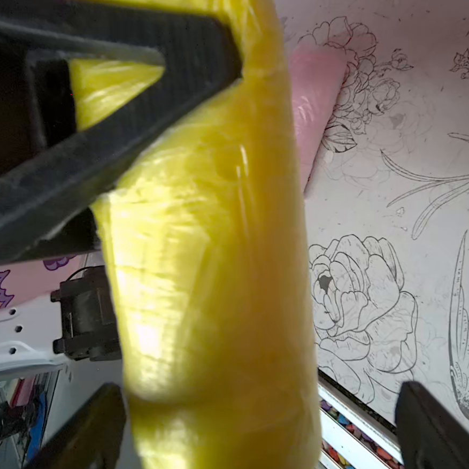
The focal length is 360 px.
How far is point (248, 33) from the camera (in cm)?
8.4
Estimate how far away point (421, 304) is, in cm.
28.8
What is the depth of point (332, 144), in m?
0.36
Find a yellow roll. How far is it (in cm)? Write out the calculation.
Pixel: (209, 217)
Edges: (97, 224), (304, 201)
Size in pixels = sqrt((304 - 97)^2 + (224 - 201)^2) = 208 px
Actual size: about 5.3 cm
Depth = focal length * actual size / size in pixels = 360 * 5.3 / 208 = 9.2 cm
